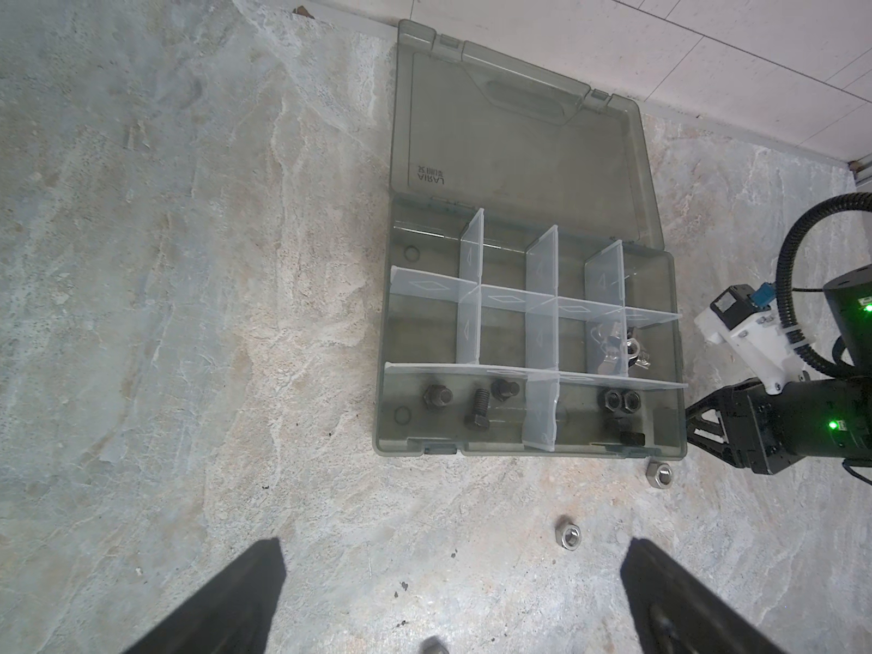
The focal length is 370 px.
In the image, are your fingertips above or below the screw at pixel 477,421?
below
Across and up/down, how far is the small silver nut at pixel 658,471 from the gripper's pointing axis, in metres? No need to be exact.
right 0.22, then down 0.19
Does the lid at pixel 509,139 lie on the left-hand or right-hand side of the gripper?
right
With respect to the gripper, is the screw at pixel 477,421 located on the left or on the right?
right
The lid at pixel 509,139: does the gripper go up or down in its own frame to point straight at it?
up
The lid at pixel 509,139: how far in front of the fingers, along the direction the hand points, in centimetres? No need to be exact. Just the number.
40
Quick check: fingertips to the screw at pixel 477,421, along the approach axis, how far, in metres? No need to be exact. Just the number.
0.21
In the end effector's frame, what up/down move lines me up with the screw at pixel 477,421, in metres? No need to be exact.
down 0.12
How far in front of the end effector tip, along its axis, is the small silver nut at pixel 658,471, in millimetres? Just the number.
226
